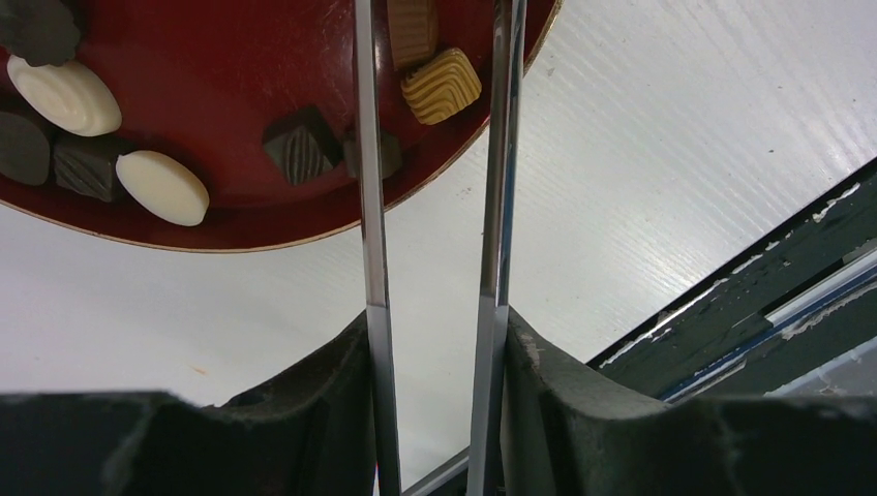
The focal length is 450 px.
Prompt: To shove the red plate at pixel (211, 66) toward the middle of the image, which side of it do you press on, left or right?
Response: left

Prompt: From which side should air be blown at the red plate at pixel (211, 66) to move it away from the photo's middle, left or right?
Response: right

